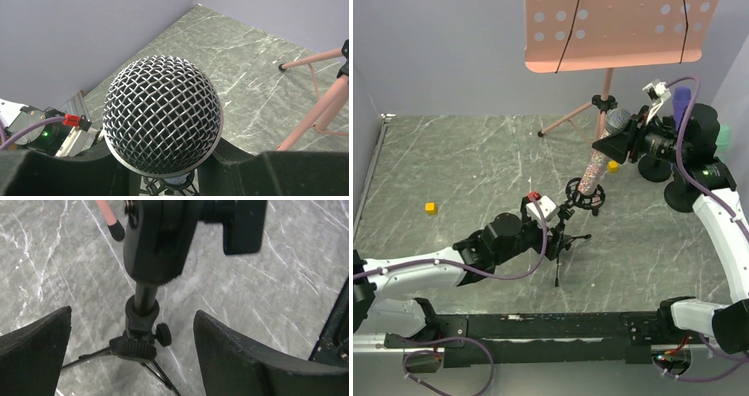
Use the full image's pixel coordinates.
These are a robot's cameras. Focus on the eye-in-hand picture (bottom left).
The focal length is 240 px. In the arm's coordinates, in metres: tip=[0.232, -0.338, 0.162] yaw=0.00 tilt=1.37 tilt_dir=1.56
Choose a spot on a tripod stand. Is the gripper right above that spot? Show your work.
Tripod stand: pixel (159, 223)
Going straight down, the gripper lands at: (131, 313)
Error right in the picture ≈ 0.004 m
Error up in the picture ≈ -0.011 m, after correcting for the viewing angle (in raw pixels, the point is above the landing spot)
Picture right, in the arm's axes = (cos(yaw), sin(yaw)) = (cos(0.00), sin(0.00)) = (1.000, 0.000)
Picture up, in the arm's axes = (-sin(yaw), cos(yaw)) = (0.000, 1.000)
Move = error right × picture right + error up × picture up = 0.004 × (1.000, 0.000) + (-0.011) × (0.000, 1.000) = (0.004, -0.011) m
Target = tip + move = (0.232, -0.338) + (0.004, -0.011) = (0.236, -0.349) m
Length of the move = √(0.004² + (-0.011)²) = 0.012 m
Lined up (within 0.02 m)? 0.012 < 0.02, so yes
